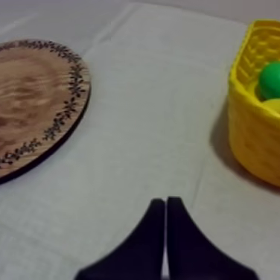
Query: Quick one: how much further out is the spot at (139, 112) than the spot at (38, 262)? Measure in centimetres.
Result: 12.9 cm
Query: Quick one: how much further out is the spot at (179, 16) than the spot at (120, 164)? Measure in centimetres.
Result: 24.1 cm
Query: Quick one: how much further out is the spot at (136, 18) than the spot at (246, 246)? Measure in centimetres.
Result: 29.3 cm
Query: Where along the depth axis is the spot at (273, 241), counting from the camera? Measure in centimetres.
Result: 25.9 cm
